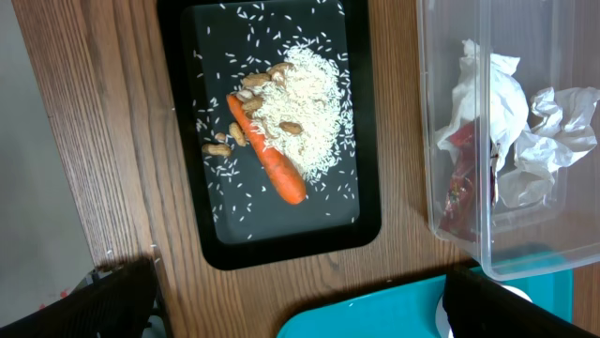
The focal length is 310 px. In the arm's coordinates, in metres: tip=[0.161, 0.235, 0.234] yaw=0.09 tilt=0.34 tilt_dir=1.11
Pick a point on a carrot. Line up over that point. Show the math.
Carrot: at (286, 179)
Where the gripper would land: (260, 165)
Gap right in the picture ≈ 0.026 m
Gap up in the picture ≈ -0.012 m
Picture right, in the arm's axes = (cos(yaw), sin(yaw)) = (cos(0.09), sin(0.09)) = (0.996, 0.090)
Picture up, in the arm's axes = (-sin(yaw), cos(yaw)) = (-0.090, 0.996)
Move = gap right * picture right + gap up * picture up = 0.026 * (0.996, 0.090) + (-0.012) * (-0.090, 0.996) = (0.027, -0.010) m
New position = tip + move = (0.161, 0.235) + (0.027, -0.010) = (0.188, 0.225) m
Length of the move = sqrt(0.027^2 + (-0.010)^2) = 0.029 m
Lined up to begin with (within 0.02 m)? 0.029 >= 0.02, so no
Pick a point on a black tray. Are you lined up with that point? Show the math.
Black tray: at (284, 231)
Where the gripper would land: (260, 165)
Gap right in the picture ≈ 0.027 m
Gap up in the picture ≈ -0.077 m
Picture right, in the arm's axes = (cos(yaw), sin(yaw)) = (cos(0.09), sin(0.09)) = (0.996, 0.090)
Picture up, in the arm's axes = (-sin(yaw), cos(yaw)) = (-0.090, 0.996)
Move = gap right * picture right + gap up * picture up = 0.027 * (0.996, 0.090) + (-0.077) * (-0.090, 0.996) = (0.034, -0.074) m
New position = tip + move = (0.161, 0.235) + (0.034, -0.074) = (0.195, 0.161) m
Length of the move = sqrt(0.034^2 + (-0.074)^2) = 0.081 m
Lined up (within 0.02 m)? 0.081 >= 0.02, so no
